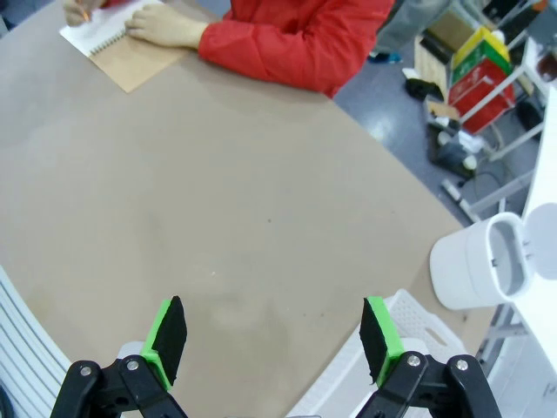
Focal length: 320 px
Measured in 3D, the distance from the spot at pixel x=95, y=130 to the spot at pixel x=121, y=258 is 21 cm.
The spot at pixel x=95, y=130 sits 43 cm from the camera.
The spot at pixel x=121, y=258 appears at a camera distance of 39 cm.
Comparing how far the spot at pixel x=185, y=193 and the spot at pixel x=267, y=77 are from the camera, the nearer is the spot at pixel x=185, y=193.
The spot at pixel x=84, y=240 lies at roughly 38 cm from the camera.
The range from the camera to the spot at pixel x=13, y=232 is 35 cm.
